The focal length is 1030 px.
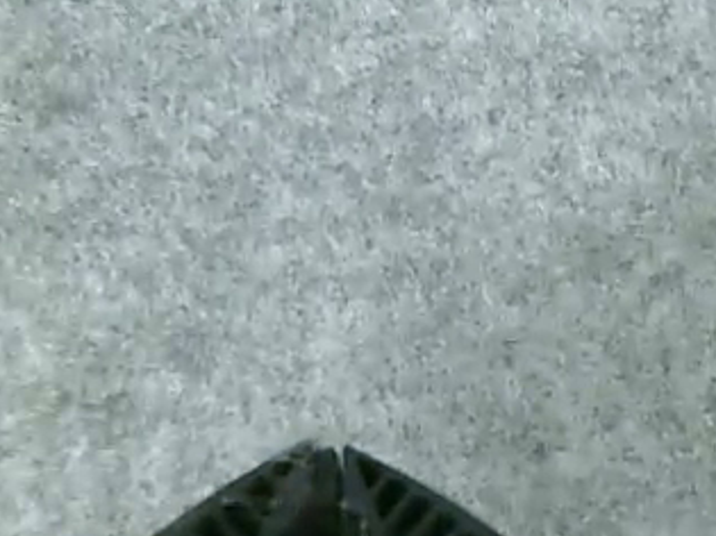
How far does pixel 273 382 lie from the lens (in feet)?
0.553

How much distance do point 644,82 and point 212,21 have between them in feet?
0.251

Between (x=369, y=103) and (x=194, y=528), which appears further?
(x=369, y=103)

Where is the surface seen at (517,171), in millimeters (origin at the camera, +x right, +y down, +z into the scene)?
(28, -17, 179)

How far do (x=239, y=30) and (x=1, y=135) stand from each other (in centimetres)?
4.3

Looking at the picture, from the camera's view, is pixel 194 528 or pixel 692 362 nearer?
pixel 194 528

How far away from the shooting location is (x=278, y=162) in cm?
17.8

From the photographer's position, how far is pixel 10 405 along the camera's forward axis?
16.6cm

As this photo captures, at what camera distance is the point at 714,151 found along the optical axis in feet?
0.598

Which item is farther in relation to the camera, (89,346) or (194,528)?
(89,346)

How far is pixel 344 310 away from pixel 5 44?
0.072 metres

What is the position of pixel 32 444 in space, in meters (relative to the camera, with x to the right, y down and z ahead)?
(-0.051, 0.028, 0.165)

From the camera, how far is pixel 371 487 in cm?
12.5

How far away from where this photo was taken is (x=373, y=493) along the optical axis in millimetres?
121

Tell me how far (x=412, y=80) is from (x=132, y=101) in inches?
1.88

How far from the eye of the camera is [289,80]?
182 millimetres

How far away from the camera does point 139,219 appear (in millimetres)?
174

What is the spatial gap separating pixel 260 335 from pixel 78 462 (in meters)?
0.035

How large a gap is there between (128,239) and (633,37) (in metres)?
0.096

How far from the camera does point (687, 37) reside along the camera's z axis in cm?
18.7

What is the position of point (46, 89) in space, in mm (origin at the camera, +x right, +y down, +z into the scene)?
(-52, -29, 178)
